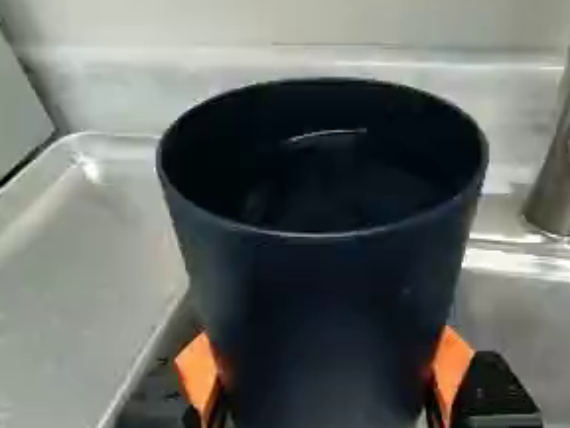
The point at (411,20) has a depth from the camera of 39.9 centimetres.
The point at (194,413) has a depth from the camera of 13.5 centimetres.
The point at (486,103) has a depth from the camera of 39.4 centimetres.
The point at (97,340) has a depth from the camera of 33.8 centimetres.
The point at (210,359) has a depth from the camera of 15.9 centimetres.
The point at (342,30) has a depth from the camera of 42.3 centimetres.
